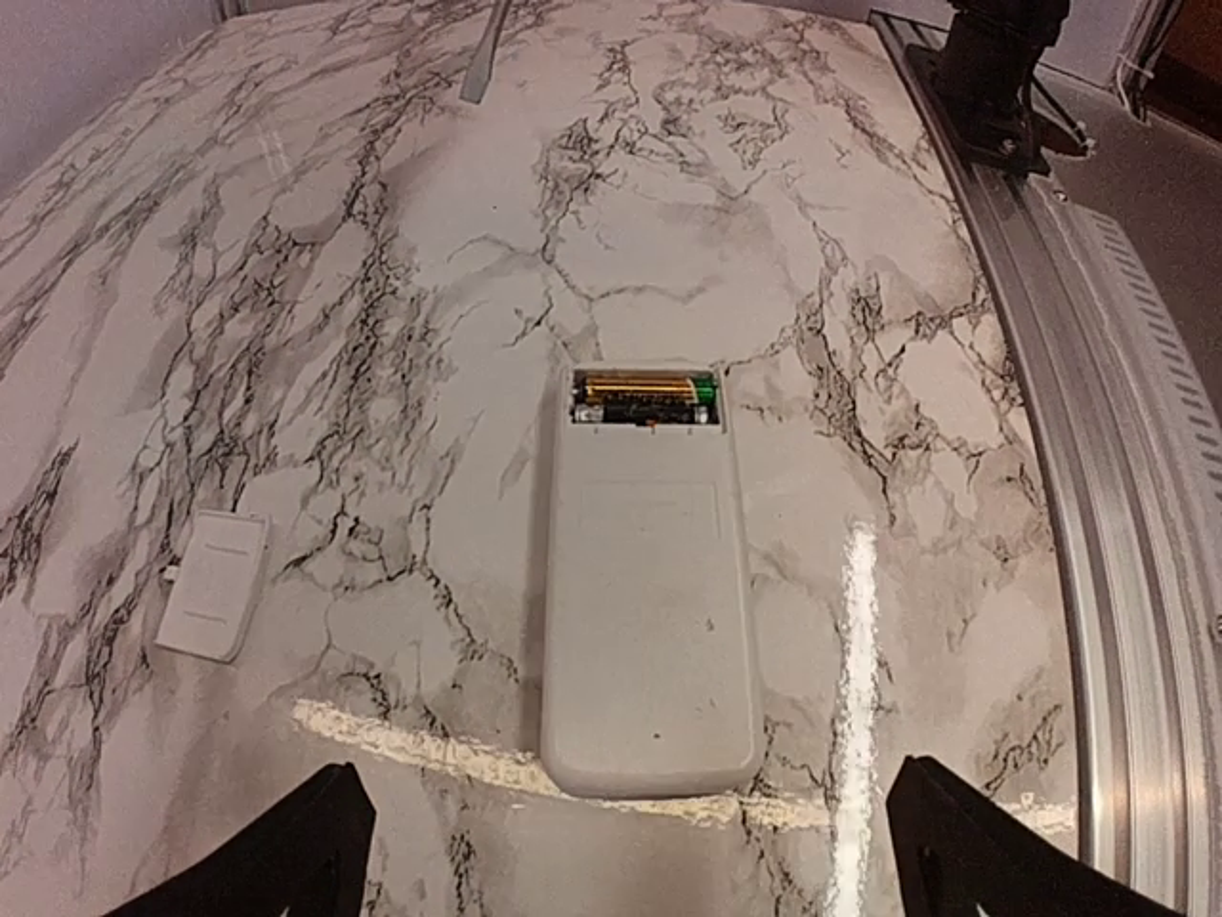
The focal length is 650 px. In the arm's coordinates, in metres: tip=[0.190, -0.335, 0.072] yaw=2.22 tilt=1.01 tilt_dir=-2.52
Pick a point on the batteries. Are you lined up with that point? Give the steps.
Batteries: at (646, 396)
Going straight down, the gripper lands at: (623, 825)
Error right in the picture ≈ 0.009 m
Error up in the picture ≈ 0.124 m
Picture right, in the arm's axes = (cos(yaw), sin(yaw)) = (cos(2.22), sin(2.22)) = (-0.605, 0.797)
Picture up, in the arm's axes = (-sin(yaw), cos(yaw)) = (-0.797, -0.605)
Move = error right × picture right + error up × picture up = 0.009 × (-0.605, 0.797) + 0.124 × (-0.797, -0.605) = (-0.104, -0.068) m
New position = tip + move = (0.190, -0.335) + (-0.104, -0.068) = (0.086, -0.403) m
Distance to move = √((-0.104)² + (-0.068)²) = 0.124 m
Lined up (within 0.02 m)? 0.124 ≥ 0.02, so no
